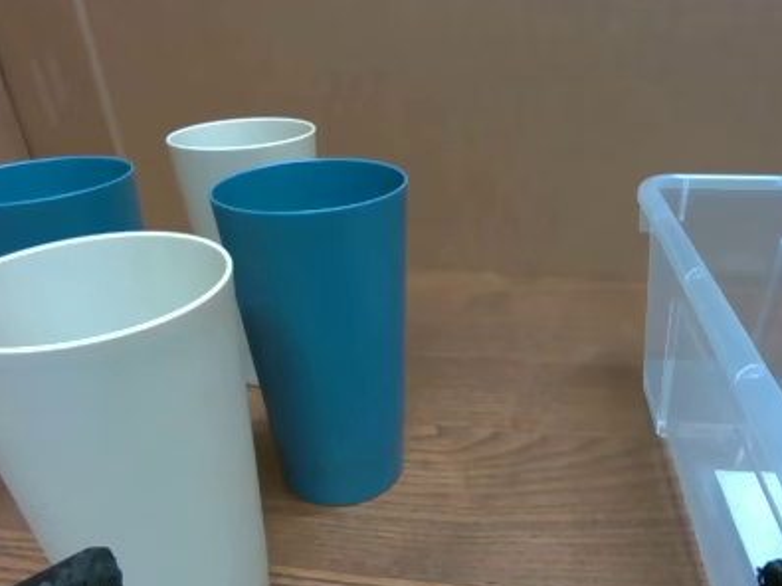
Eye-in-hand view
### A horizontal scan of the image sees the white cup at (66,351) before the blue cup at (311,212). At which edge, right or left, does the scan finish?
Right

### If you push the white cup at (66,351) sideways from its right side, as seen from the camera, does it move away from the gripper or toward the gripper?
Away from the gripper

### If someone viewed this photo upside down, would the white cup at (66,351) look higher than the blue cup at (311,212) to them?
Yes

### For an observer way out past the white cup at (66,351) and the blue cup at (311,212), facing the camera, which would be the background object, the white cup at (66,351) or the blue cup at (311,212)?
The white cup

